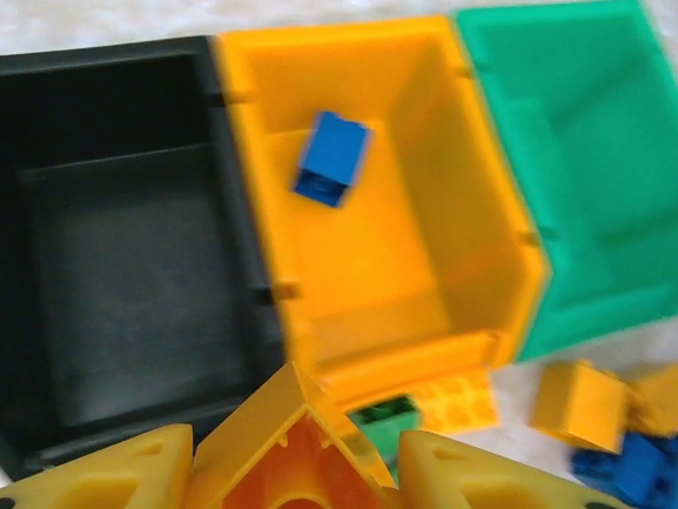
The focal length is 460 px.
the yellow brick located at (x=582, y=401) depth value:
246mm
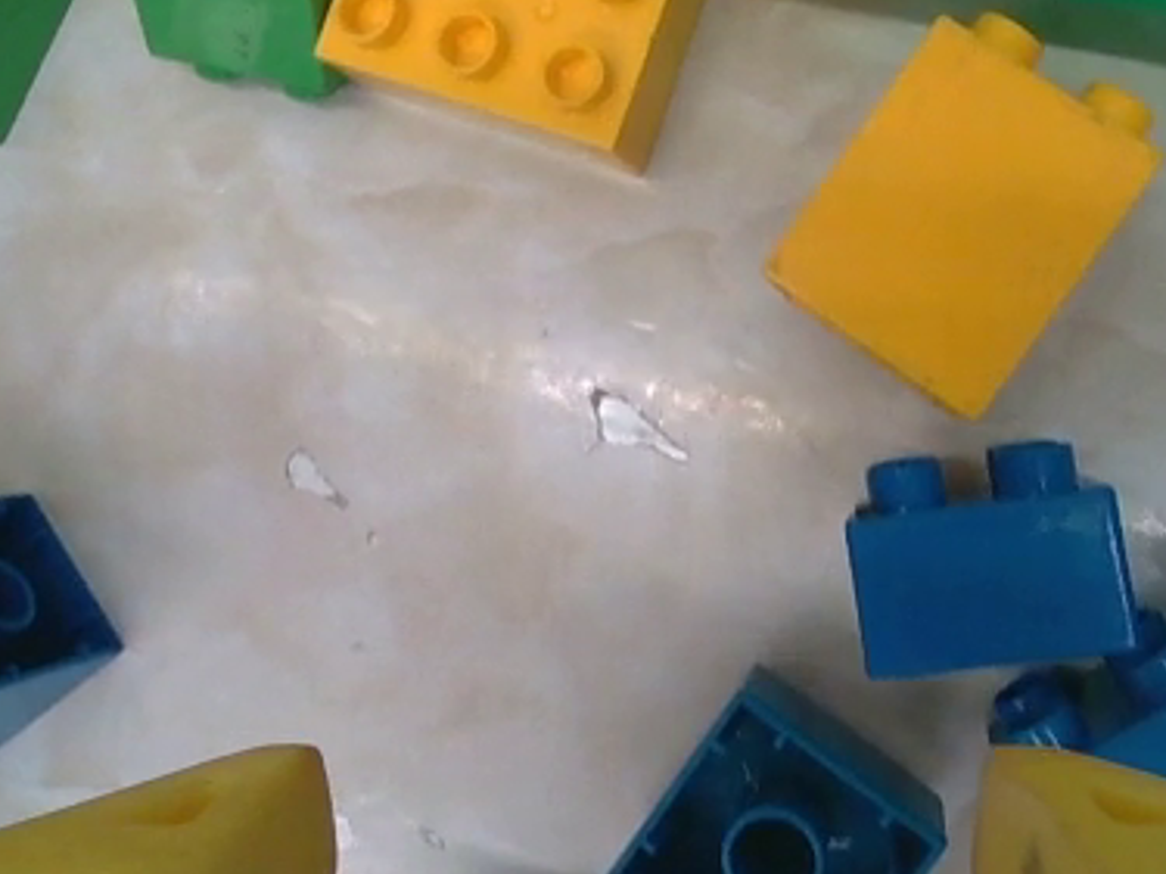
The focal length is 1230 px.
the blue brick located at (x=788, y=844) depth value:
161mm
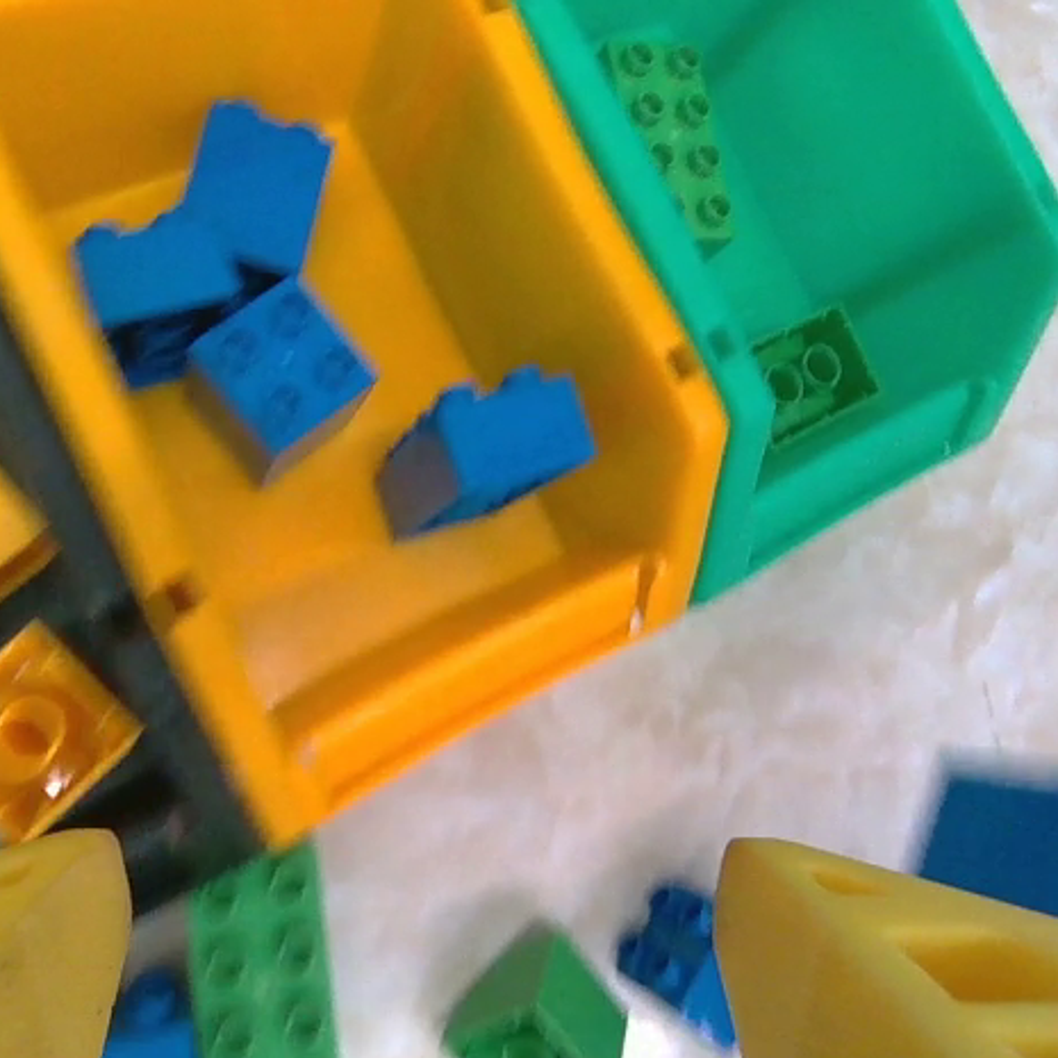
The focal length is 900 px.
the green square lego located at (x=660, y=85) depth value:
268mm
